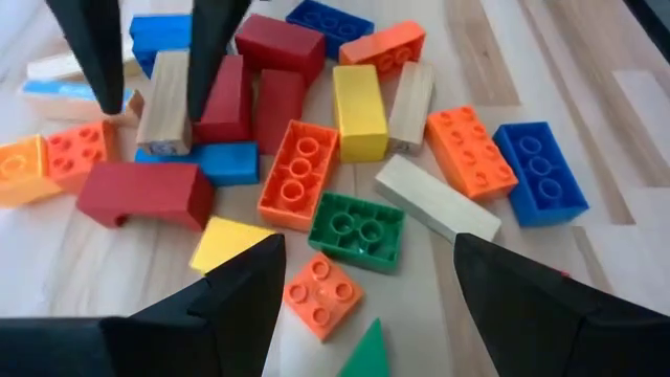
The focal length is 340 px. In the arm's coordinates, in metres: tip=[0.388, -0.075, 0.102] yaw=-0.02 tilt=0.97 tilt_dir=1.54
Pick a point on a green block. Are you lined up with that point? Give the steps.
Green block: pixel (357, 226)
Going straight down, the gripper lands at: (354, 322)
Error right in the picture: about 0.001 m
Error up in the picture: about 0.047 m
Picture right, in the arm's axes = (cos(yaw), sin(yaw)) = (cos(-0.02), sin(-0.02)) = (1.000, -0.020)
Picture up, in the arm's axes = (-sin(yaw), cos(yaw)) = (0.020, 1.000)
Move = error right * picture right + error up * picture up = 0.001 * (1.000, -0.020) + 0.047 * (0.020, 1.000) = (0.002, 0.047) m
New position = tip + move = (0.388, -0.075) + (0.002, 0.047) = (0.390, -0.028) m
Length of the move = sqrt(0.002^2 + 0.047^2) = 0.047 m
Lined up (within 0.02 m)? 0.047 >= 0.02, so no
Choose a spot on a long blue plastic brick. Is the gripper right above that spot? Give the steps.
Long blue plastic brick: pixel (226, 161)
Going straight down, the gripper lands at: (354, 322)
Error right in the picture: about -0.079 m
Error up in the picture: about 0.088 m
Picture right, in the arm's axes = (cos(yaw), sin(yaw)) = (cos(-0.02), sin(-0.02)) = (1.000, -0.020)
Picture up, in the arm's axes = (-sin(yaw), cos(yaw)) = (0.020, 1.000)
Move = error right * picture right + error up * picture up = -0.079 * (1.000, -0.020) + 0.088 * (0.020, 1.000) = (-0.077, 0.090) m
New position = tip + move = (0.388, -0.075) + (-0.077, 0.090) = (0.311, 0.015) m
Length of the move = sqrt((-0.077)^2 + 0.090^2) = 0.118 m
Lined up (within 0.02 m)? 0.118 >= 0.02, so no
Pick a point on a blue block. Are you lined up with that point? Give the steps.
Blue block: pixel (548, 199)
Going straight down, the gripper lands at: (354, 322)
Error right in the picture: about 0.113 m
Error up in the picture: about 0.062 m
Picture right, in the arm's axes = (cos(yaw), sin(yaw)) = (cos(-0.02), sin(-0.02)) = (1.000, -0.020)
Picture up, in the arm's axes = (-sin(yaw), cos(yaw)) = (0.020, 1.000)
Move = error right * picture right + error up * picture up = 0.113 * (1.000, -0.020) + 0.062 * (0.020, 1.000) = (0.114, 0.060) m
New position = tip + move = (0.388, -0.075) + (0.114, 0.060) = (0.502, -0.015) m
Length of the move = sqrt(0.114^2 + 0.060^2) = 0.129 m
Lined up (within 0.02 m)? 0.129 >= 0.02, so no
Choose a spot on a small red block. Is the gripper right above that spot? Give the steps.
Small red block: pixel (163, 192)
Going straight down, the gripper lands at: (354, 322)
Error right in the picture: about -0.103 m
Error up in the picture: about 0.057 m
Picture right, in the arm's axes = (cos(yaw), sin(yaw)) = (cos(-0.02), sin(-0.02)) = (1.000, -0.020)
Picture up, in the arm's axes = (-sin(yaw), cos(yaw)) = (0.020, 1.000)
Move = error right * picture right + error up * picture up = -0.103 * (1.000, -0.020) + 0.057 * (0.020, 1.000) = (-0.102, 0.059) m
New position = tip + move = (0.388, -0.075) + (-0.102, 0.059) = (0.286, -0.016) m
Length of the move = sqrt((-0.102)^2 + 0.059^2) = 0.118 m
Lined up (within 0.02 m)? 0.118 >= 0.02, so no
